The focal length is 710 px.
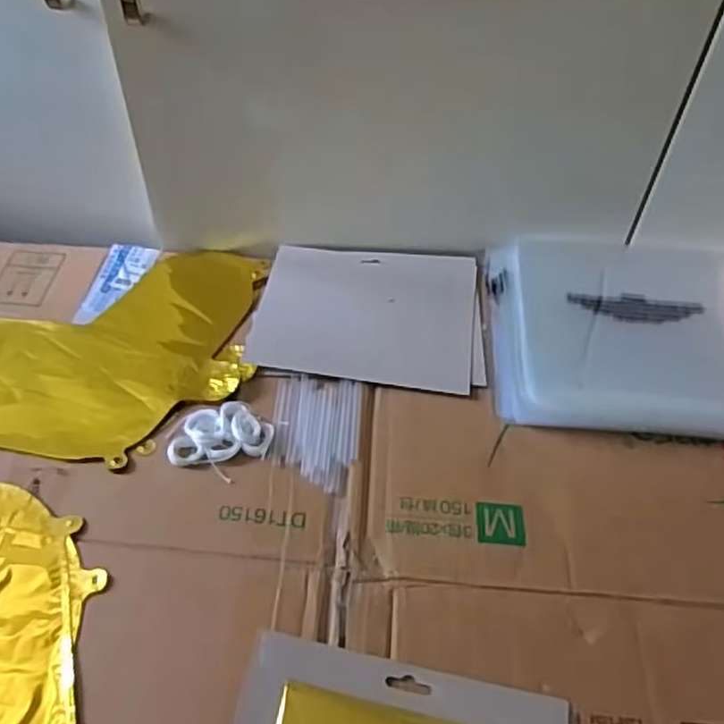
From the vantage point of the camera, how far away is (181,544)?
0.498m

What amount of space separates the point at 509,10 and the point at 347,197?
0.734ft

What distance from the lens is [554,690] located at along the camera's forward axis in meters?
0.448

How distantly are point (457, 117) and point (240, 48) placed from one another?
221 millimetres

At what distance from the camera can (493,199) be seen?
0.749 m

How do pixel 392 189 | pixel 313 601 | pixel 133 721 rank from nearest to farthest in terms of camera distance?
pixel 133 721 < pixel 313 601 < pixel 392 189

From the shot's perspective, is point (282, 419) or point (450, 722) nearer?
point (450, 722)

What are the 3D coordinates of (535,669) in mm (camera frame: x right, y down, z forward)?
(109, 195, 455)

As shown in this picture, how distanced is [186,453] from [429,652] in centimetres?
23.0

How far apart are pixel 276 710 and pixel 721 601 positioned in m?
0.297

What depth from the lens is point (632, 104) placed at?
0.682m

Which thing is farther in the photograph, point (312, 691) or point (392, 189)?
point (392, 189)

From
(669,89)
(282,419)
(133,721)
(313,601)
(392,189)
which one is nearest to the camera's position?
(133,721)

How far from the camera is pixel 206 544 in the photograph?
50.0 cm

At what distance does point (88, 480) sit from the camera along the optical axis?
52.9cm

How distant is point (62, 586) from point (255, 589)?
132 mm

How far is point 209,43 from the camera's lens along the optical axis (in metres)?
0.630

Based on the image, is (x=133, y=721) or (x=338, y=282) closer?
(x=133, y=721)

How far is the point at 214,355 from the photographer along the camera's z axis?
0.615 m

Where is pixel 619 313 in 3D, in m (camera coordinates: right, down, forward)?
(0.226, -0.042, 0.656)

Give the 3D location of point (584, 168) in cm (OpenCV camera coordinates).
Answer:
(21.2, -18.6, 71.7)

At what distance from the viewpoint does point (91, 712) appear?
16.57 inches

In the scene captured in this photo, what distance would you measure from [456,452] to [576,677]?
0.587 ft
